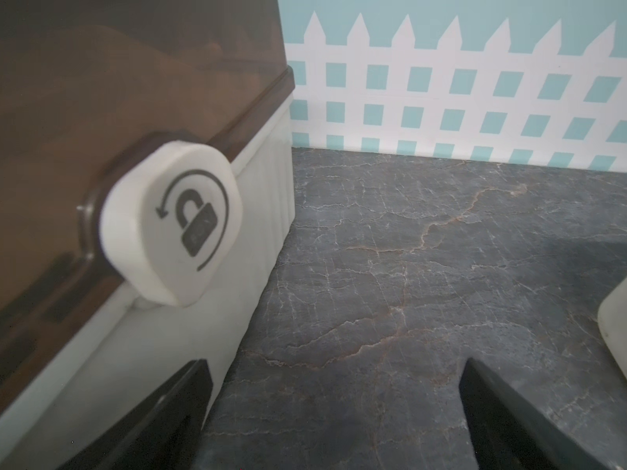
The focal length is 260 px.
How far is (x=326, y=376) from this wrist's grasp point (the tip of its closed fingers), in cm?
10.1

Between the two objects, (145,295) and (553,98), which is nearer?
(145,295)

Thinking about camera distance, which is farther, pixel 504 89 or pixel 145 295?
pixel 504 89

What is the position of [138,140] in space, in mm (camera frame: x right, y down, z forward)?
(-54, -28, 85)

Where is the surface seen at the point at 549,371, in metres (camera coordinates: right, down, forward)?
(0.171, 0.093, 0.179)

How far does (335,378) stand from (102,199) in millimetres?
168

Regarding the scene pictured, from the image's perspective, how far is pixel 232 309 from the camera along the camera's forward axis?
0.169 meters

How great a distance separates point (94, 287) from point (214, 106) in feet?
0.264

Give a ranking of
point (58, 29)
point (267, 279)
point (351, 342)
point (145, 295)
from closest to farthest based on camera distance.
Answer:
point (58, 29) < point (145, 295) < point (351, 342) < point (267, 279)

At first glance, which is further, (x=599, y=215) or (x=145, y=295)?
(x=599, y=215)

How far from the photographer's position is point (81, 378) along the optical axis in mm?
77

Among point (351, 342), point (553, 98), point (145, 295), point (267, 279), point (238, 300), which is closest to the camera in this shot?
point (145, 295)

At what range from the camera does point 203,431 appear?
0.171m

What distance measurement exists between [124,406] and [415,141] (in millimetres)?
438

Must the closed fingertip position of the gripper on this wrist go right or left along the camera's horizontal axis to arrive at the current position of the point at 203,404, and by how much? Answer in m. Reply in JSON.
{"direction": "left", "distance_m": 0.046}

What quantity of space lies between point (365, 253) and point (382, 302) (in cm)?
5.2

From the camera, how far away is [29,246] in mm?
63

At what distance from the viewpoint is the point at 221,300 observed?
15.1 cm

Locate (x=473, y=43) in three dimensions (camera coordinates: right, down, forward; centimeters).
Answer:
(20.8, -23.2, 31.8)

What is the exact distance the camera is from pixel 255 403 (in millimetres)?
178

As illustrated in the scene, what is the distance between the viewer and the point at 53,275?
0.221 ft

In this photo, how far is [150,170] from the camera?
7.9cm

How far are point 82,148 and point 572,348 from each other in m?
0.301

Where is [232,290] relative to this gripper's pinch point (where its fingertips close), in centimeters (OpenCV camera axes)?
(-5.5, -1.7, 6.7)

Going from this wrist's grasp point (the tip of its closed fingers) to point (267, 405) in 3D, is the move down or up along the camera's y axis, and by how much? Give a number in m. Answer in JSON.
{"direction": "down", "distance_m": 0.056}

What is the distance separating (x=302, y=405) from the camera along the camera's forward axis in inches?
6.93

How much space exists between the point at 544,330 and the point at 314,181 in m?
0.275
